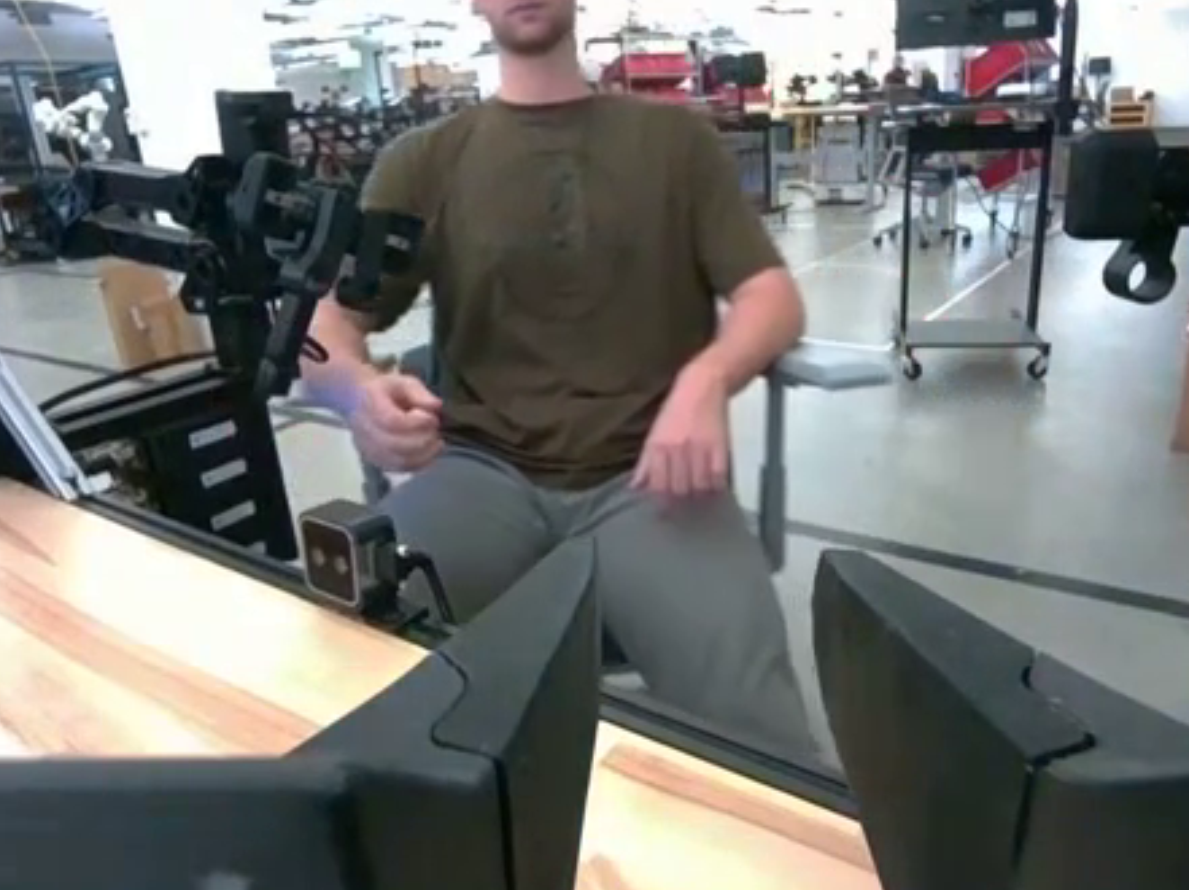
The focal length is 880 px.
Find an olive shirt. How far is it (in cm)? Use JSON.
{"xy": [594, 233], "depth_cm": 84.4}
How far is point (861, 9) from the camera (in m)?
4.257
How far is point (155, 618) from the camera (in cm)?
47.0
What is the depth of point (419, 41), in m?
4.347
